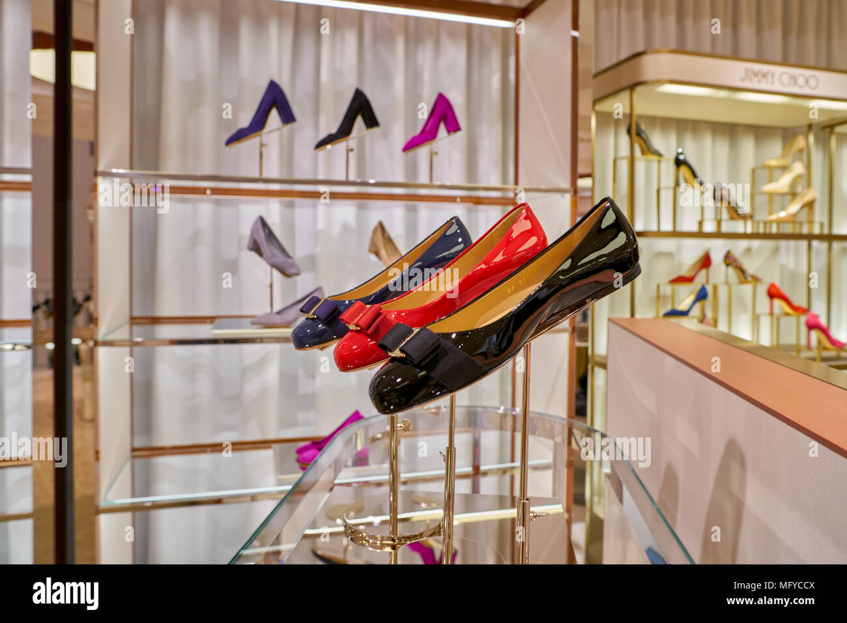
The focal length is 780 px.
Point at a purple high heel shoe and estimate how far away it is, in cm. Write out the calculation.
Location: (285, 312)
Opposite edges: (251, 323), (322, 293)
Size in pixels = √((322 - 251)² + (323 - 293)²) = 77 px
Actual size ≈ 15.4 cm
Depth = focal length · actual size / size in pixels = 780 · 15.4 / 77 = 156.0 cm
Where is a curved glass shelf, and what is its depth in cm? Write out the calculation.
Location: (474, 495)
Opposite edges: (274, 508), (647, 495)
Size in pixels = √((647 - 274)² + (508 - 495)²) = 373 px
Actual size ≈ 41.8 cm
Depth = focal length · actual size / size in pixels = 780 · 41.8 / 373 = 87.4 cm
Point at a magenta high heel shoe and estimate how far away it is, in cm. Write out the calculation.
Location: (329, 437)
Opposite edges: (298, 459), (361, 414)
Size in pixels = √((361 - 298)² + (459 - 414)²) = 77 px
Actual size ≈ 14.9 cm
Depth = focal length · actual size / size in pixels = 780 · 14.9 / 77 = 150.9 cm
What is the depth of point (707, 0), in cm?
206.2
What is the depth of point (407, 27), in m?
1.826
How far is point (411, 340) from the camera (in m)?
0.655
